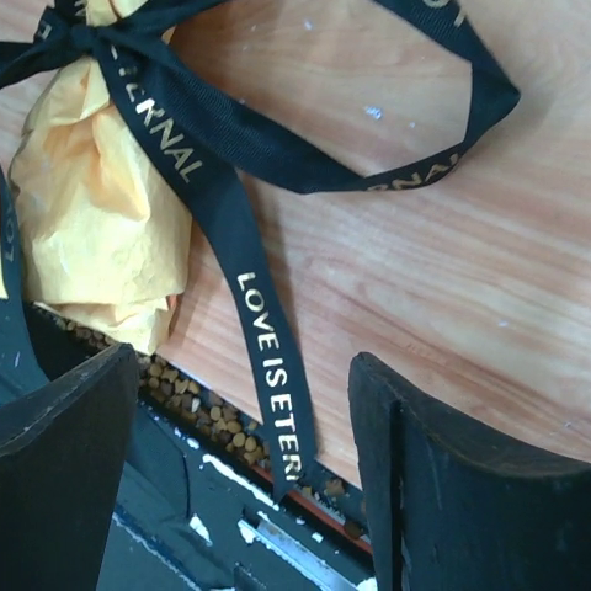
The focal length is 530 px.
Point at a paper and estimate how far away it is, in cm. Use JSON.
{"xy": [102, 214], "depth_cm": 20.5}
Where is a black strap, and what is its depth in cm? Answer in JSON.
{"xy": [203, 136], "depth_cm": 18.6}
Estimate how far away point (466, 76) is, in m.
0.184
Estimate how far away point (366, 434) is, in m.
0.119
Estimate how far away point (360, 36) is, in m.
0.201
